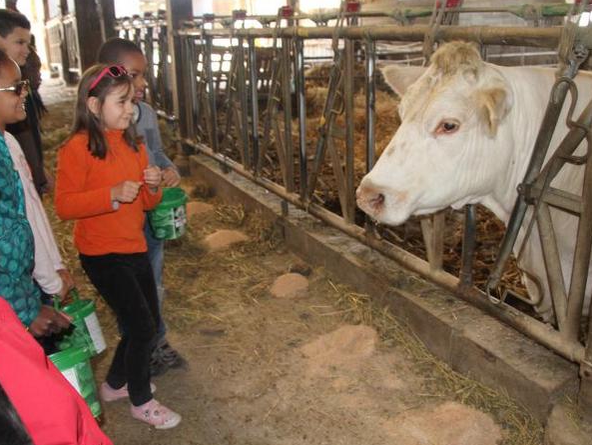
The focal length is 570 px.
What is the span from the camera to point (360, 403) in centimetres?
260

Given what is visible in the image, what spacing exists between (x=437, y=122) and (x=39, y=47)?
29648 mm

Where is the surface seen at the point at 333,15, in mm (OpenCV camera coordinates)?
(224, -1223, 3356)

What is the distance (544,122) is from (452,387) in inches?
49.9

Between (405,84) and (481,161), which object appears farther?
(405,84)

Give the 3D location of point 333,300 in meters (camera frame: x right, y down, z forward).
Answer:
(0.23, 0.48, 3.55)

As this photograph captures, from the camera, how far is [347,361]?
2.92 metres

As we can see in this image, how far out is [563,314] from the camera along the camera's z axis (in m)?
2.10

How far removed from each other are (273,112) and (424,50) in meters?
2.03

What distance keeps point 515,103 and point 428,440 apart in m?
1.38

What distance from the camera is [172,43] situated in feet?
21.6

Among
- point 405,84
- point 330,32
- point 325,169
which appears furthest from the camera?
point 325,169

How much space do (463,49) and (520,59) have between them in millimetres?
10700

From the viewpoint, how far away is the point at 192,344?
3.22 m

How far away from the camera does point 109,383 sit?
8.63ft

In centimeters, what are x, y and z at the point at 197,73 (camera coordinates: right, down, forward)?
(-109, -164, 622)

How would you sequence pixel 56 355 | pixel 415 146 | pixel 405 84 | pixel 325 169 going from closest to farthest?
1. pixel 56 355
2. pixel 415 146
3. pixel 405 84
4. pixel 325 169

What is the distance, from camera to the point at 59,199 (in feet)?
7.51

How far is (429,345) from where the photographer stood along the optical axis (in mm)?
2886

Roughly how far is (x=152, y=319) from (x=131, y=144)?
29.5 inches

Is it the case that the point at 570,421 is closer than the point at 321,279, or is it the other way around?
the point at 570,421

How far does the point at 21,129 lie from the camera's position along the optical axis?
130 inches

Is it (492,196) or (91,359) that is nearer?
(492,196)
